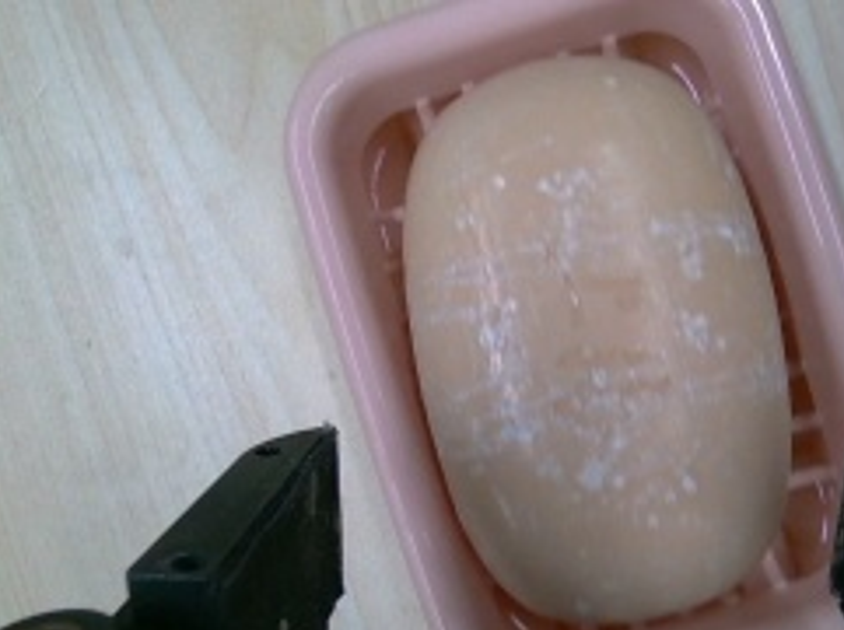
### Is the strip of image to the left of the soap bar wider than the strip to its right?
yes

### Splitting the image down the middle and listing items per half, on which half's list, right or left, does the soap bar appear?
right

